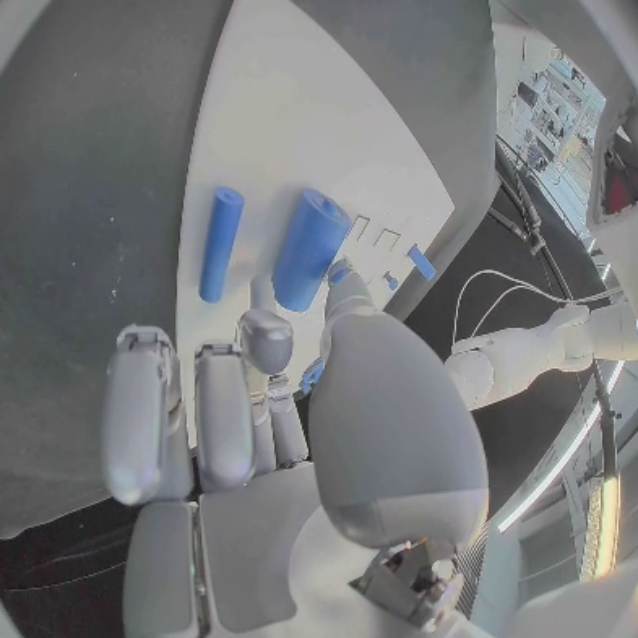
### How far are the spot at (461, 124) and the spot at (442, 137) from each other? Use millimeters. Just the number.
42

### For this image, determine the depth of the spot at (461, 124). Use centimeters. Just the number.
17.6

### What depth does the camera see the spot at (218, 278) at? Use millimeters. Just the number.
106

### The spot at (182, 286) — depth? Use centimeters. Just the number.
11.0

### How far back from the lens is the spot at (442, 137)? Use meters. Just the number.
0.173

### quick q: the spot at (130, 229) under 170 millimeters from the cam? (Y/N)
Y.

